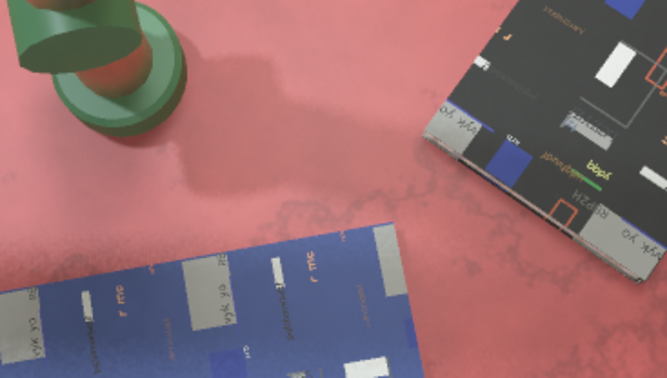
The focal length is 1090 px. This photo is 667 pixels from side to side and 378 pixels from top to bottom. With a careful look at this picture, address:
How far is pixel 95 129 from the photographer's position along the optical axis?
0.67 meters

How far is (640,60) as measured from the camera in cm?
66.9

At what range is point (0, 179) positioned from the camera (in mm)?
672

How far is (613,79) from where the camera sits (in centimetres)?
66.7

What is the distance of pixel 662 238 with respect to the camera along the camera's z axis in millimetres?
650
